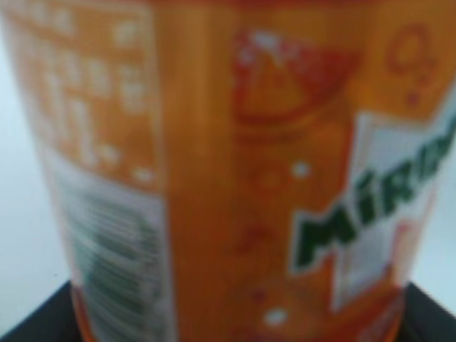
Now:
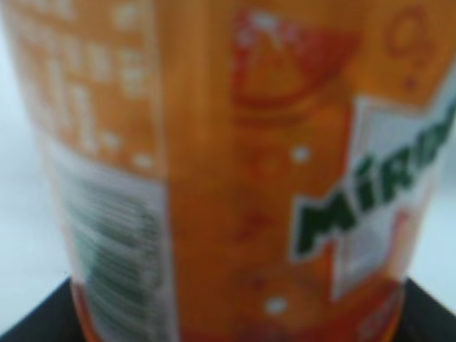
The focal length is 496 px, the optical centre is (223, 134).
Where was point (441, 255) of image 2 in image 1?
[441, 267]
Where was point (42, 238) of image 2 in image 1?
[43, 243]
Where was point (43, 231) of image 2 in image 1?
[44, 236]
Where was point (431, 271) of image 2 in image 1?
[431, 283]
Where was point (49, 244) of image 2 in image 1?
[49, 250]
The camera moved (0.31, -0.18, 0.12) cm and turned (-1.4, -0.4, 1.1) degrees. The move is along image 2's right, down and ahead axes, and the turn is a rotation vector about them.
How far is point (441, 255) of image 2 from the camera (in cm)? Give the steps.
Match in image 1: (441, 267)
Lens distortion: small
With the camera's turn undone = (441, 267) rotated by (1.4, 0.4, -1.1) degrees = (446, 250)
Disparity in x = 446 - 441 = 5 px, too small to triangulate
Depth by eye: about 22.4 cm
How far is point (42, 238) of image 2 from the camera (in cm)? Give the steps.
Match in image 1: (43, 243)
Lens distortion: small
With the camera's turn undone = (43, 243) rotated by (1.4, 0.4, -1.1) degrees = (50, 233)
Disparity in x = 50 - 42 = 8 px, too small to triangulate
Depth by eye: about 24.8 cm
